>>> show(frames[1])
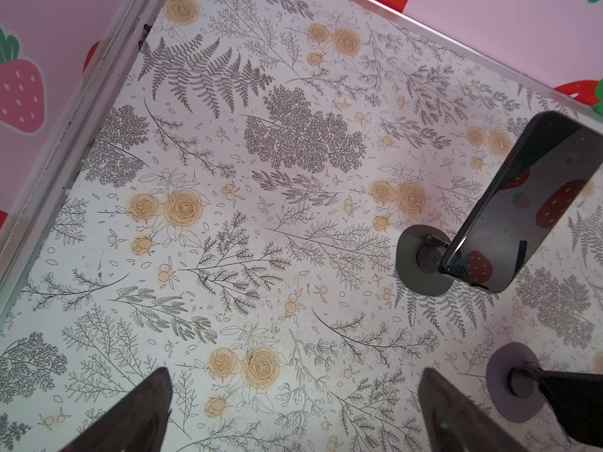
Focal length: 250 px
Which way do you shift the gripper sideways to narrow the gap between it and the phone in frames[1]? right
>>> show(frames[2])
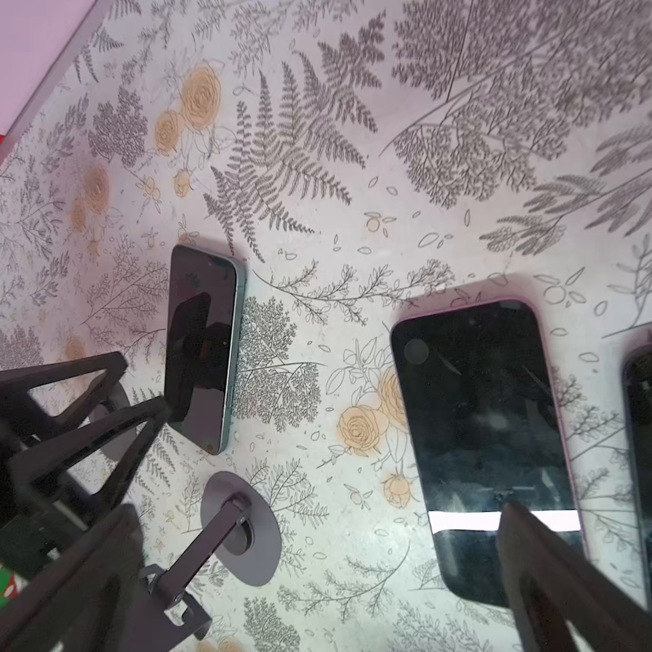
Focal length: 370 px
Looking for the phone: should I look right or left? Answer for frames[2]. left
